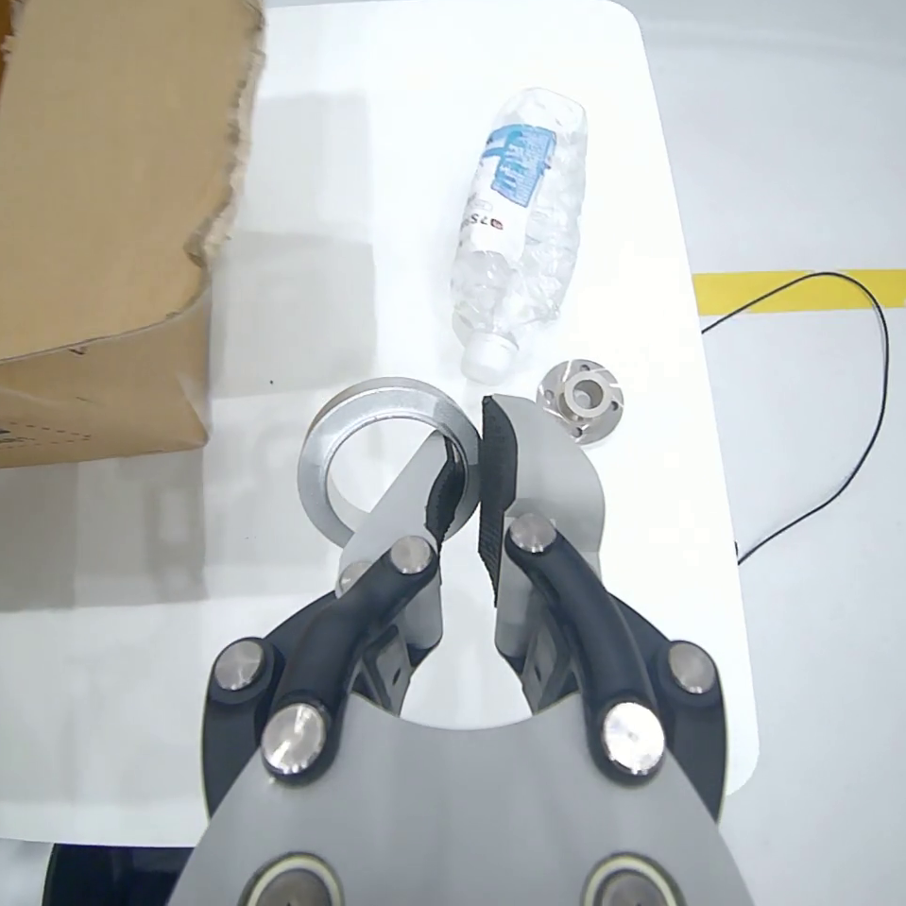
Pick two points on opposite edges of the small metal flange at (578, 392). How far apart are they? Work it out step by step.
True span ≈ 5.6 cm
Opposite edges: (554, 367), (614, 428)
Span in the image = √((614 - 554)² + (428 - 367)²) = 86 px
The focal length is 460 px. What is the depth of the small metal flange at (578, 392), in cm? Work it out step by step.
Distance from the camera = focal length · true span / span in the image = 460 · 5.6 / 86 = 30.0 cm
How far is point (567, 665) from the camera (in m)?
0.07
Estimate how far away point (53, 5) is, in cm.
14.3
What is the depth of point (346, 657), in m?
0.07
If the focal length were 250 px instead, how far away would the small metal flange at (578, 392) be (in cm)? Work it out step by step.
Distance from the camera = focal length · true span / span in the image = 250 · 5.6 / 86 = 16.3 cm
